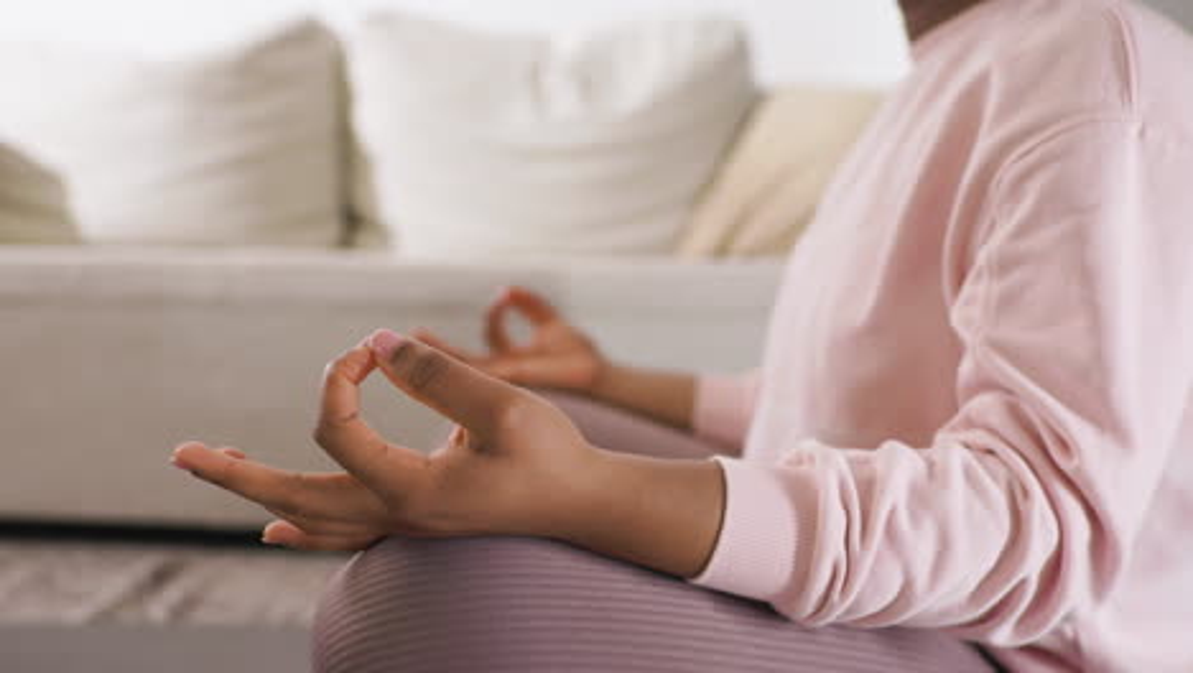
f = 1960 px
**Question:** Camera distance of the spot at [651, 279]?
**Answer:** 1.95 m

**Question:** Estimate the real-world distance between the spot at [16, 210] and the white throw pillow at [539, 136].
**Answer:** 0.62 m

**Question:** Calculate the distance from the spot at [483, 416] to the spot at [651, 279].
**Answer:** 1.24 m

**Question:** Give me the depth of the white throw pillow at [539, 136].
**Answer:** 2.40 m

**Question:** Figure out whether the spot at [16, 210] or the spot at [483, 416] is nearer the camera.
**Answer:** the spot at [483, 416]

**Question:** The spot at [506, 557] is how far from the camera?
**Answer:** 0.74 m

